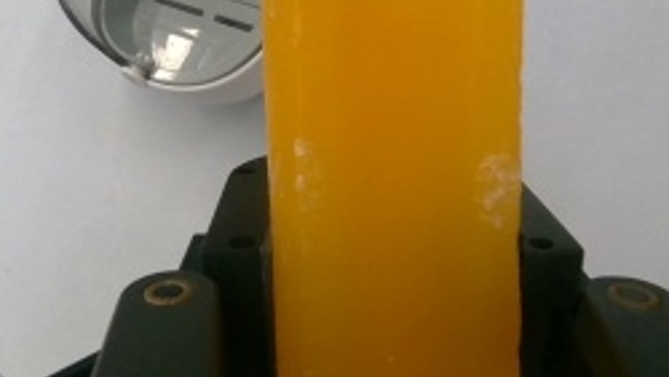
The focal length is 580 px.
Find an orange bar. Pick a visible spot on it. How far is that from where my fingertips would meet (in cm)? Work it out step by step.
Where the fingertips would meet: at (355, 194), depth ≈ 10.8 cm
Orange bar: at (389, 12), depth ≈ 7.0 cm
Ahead = object depth - fingertip depth = 7.0 - 10.8 = -3.8 cm
Right of the fingertips ≈ 0.3 cm
Down from the fingertips ≈ -2.1 cm
Straight-line distance = sqrt(ahead^2 + right^2 + down^2) = sqrt((-3.8)^2 + 0.3^2 + (-2.1)^2) = 4.4 cm
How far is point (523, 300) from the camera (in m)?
0.080
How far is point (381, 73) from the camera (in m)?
0.071
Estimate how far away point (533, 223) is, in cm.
8.7
